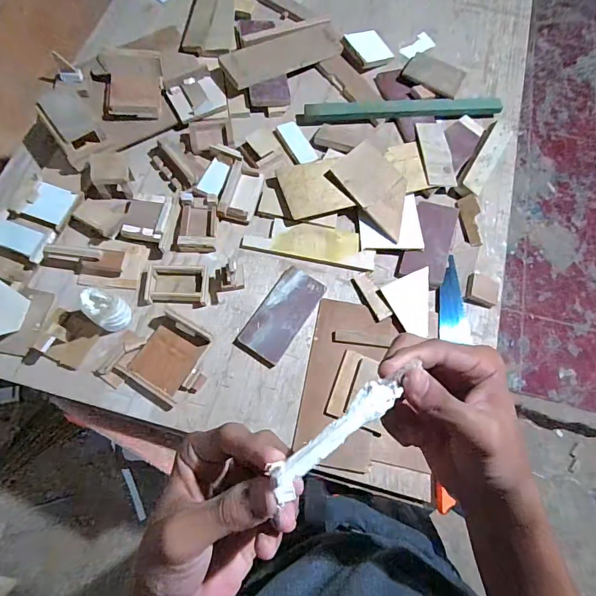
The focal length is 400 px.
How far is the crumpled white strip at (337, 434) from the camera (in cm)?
21.2
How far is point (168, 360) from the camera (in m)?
0.717
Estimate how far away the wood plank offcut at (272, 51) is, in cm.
96.9
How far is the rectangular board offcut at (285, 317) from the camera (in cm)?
79.1
